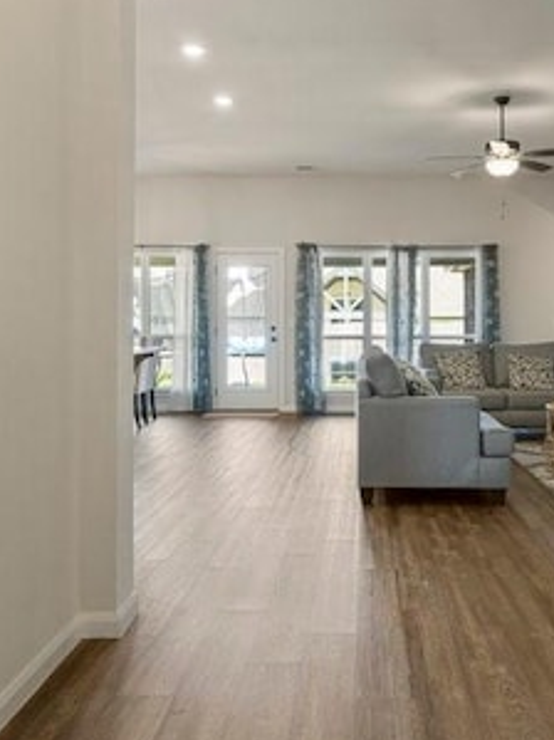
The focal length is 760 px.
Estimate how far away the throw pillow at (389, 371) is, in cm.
496.5
